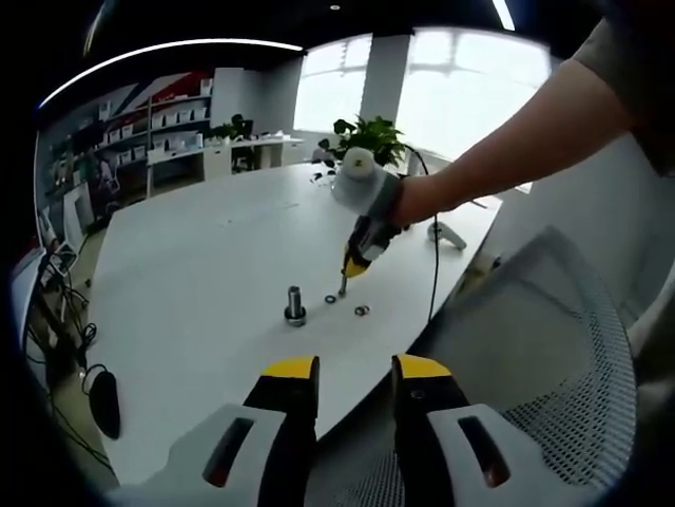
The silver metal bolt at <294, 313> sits 12.9 inches from the camera.
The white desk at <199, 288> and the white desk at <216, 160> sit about 113.7 inches from each other.
